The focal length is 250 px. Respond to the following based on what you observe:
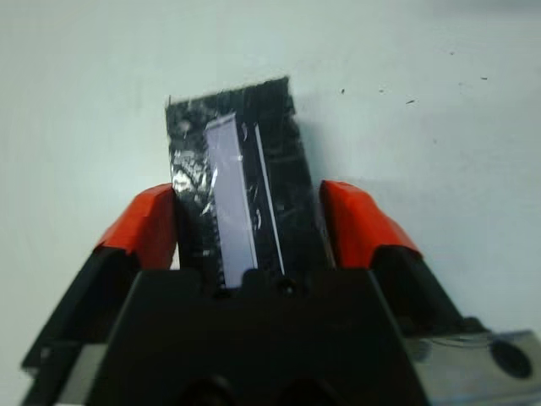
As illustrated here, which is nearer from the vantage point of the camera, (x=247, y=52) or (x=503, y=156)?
(x=503, y=156)

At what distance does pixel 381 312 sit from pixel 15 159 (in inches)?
8.64

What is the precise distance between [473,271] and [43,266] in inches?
8.34

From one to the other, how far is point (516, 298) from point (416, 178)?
0.061 metres

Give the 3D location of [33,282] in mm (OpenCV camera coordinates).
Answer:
(-124, 39, 140)

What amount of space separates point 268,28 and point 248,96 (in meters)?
0.071

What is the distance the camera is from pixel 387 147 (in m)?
0.122

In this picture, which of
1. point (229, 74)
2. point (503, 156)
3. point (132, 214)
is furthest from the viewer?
point (229, 74)

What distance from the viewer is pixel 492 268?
0.102m

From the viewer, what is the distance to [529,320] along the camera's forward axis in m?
0.095

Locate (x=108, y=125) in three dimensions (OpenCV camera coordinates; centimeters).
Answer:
(-8.9, -5.3, 15.4)

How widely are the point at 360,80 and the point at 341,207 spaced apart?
0.256 ft

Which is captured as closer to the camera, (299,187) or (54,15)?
(299,187)

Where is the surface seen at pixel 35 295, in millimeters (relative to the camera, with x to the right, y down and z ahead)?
(-120, 46, 138)

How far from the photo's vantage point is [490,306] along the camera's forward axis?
9.9 centimetres

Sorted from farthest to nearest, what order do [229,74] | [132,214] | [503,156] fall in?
[229,74] → [503,156] → [132,214]

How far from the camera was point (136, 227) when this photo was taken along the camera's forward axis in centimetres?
8.0

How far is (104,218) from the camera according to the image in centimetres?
14.1

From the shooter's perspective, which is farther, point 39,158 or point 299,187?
point 39,158

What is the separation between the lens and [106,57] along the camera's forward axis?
0.549ft

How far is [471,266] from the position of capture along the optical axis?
10.4 cm

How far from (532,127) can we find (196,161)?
153mm

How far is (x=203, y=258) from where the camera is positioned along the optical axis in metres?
0.099
